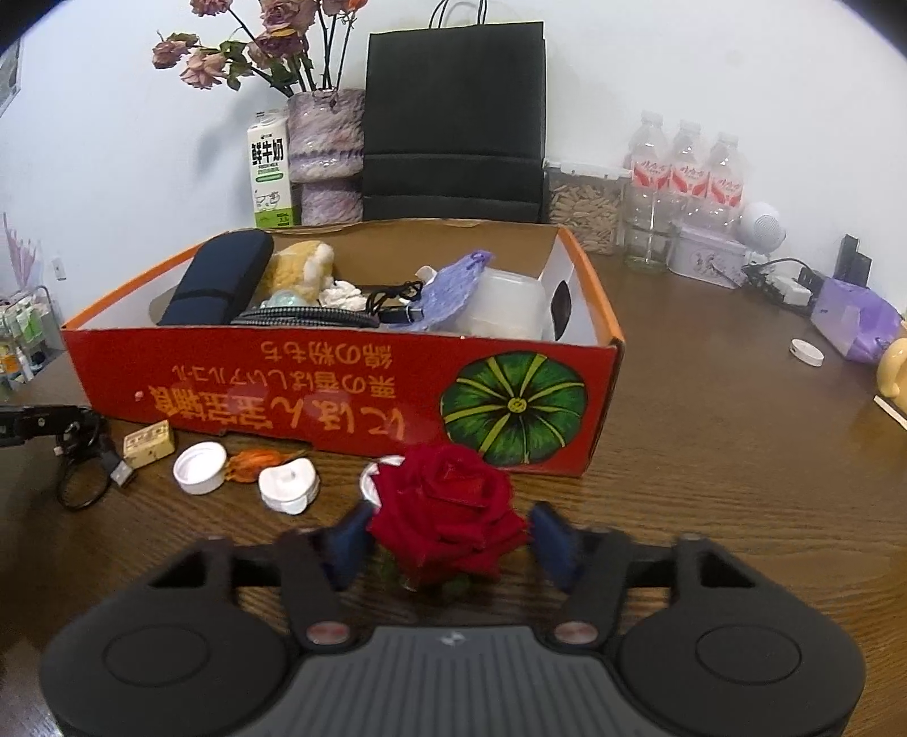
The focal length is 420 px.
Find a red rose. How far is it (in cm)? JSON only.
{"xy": [448, 513], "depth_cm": 12.3}
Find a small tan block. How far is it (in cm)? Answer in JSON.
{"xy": [149, 445], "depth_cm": 18.8}
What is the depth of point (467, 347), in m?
0.15
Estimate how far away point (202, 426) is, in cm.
20.6
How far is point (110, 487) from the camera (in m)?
0.18
